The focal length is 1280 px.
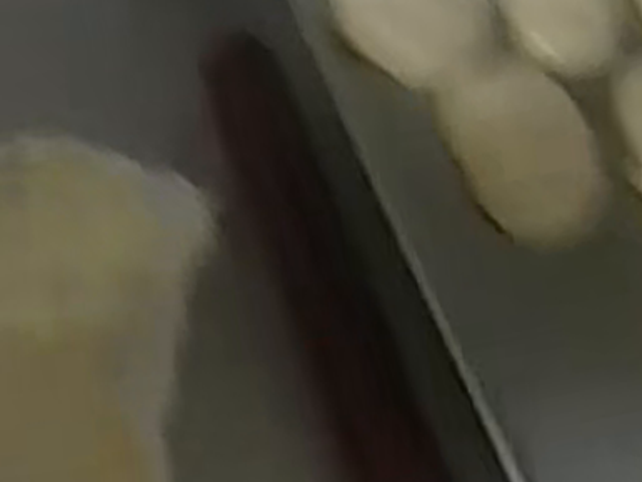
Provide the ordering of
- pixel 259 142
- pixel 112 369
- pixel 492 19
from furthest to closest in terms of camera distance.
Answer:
pixel 492 19
pixel 259 142
pixel 112 369

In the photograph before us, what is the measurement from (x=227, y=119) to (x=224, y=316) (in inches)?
4.50

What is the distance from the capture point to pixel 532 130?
2.251 feet

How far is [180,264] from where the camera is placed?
0.645 meters

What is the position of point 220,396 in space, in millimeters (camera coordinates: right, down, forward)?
(-47, 73, 611)

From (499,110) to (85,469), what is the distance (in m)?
0.288

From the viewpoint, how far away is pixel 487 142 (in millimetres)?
690

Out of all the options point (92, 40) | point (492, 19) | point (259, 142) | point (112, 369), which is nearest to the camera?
point (112, 369)

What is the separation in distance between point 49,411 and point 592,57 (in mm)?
375

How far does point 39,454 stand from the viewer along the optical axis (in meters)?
0.586

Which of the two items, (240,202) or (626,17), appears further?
(626,17)

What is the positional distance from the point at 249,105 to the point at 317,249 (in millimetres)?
91

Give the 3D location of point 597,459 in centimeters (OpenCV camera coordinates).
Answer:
(12.9, 10.2, 60.7)

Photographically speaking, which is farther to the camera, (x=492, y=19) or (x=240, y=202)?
(x=492, y=19)

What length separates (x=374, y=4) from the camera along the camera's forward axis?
2.481ft

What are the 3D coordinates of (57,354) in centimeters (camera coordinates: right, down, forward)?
(-12.6, 5.4, 61.7)

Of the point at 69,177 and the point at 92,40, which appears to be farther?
the point at 92,40

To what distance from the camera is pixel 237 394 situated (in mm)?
611

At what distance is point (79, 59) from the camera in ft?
3.183

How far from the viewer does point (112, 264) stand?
0.644 m

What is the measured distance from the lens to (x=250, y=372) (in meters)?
0.618

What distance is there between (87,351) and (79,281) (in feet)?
0.129
